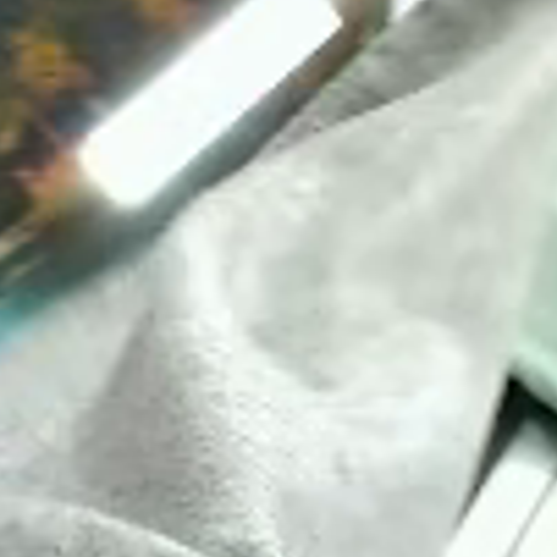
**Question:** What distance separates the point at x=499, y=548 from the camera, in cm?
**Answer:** 83.1 cm

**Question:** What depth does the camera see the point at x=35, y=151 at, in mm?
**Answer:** 789 mm

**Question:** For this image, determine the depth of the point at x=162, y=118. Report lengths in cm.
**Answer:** 85.7 cm

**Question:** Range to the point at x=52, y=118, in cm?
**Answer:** 80.9 cm

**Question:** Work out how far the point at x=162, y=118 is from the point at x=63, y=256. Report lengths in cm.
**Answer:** 14.1 cm

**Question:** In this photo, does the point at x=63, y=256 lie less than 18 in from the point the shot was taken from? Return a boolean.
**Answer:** False

